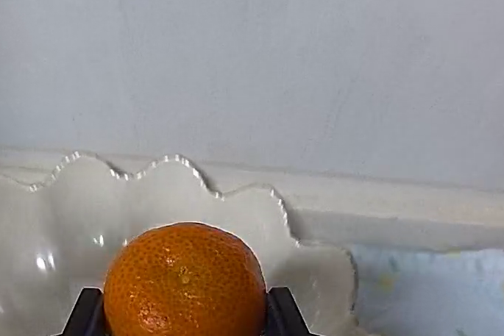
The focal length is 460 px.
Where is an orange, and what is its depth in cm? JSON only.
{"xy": [184, 289], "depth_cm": 10.4}
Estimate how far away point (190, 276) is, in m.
0.106
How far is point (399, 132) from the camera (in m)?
0.258
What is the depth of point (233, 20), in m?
0.233
